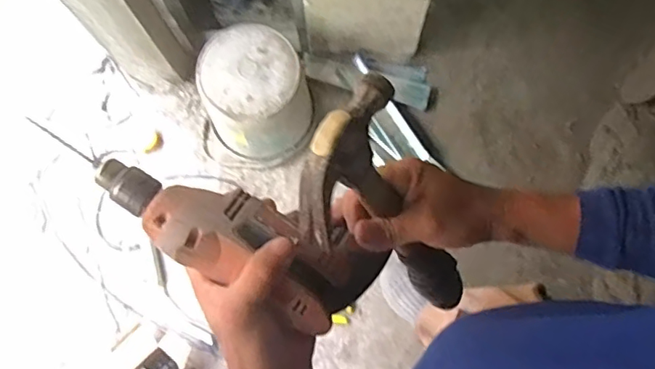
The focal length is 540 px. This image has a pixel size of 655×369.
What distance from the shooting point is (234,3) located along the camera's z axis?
5.177ft

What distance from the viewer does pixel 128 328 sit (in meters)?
1.53

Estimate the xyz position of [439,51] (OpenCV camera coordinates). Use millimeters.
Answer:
(356, -423, 1703)

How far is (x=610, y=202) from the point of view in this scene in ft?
1.43

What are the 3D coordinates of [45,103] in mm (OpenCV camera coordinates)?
(-873, -251, 1661)

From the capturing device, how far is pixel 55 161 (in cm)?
162.3

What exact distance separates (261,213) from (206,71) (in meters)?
0.96

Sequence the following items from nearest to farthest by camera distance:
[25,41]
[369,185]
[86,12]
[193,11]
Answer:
[369,185]
[86,12]
[193,11]
[25,41]

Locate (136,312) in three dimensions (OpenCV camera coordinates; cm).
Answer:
(-55.2, 37.0, 154.7)

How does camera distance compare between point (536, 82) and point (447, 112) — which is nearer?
point (447, 112)

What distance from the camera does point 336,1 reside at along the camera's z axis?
1.37m

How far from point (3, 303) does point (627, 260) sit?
1671mm

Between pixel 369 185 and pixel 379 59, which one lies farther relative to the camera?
pixel 379 59

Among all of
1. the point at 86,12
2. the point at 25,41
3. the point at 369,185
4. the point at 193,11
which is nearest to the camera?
the point at 369,185

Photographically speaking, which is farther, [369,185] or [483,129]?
[483,129]

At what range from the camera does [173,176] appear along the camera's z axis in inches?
63.31

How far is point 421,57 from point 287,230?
1341 millimetres

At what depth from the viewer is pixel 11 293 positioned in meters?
1.58

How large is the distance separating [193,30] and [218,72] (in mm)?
348

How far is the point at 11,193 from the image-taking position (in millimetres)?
1589

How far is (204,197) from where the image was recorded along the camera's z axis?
0.41 m

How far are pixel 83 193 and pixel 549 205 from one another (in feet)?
4.92

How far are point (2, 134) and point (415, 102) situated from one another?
49.49 inches
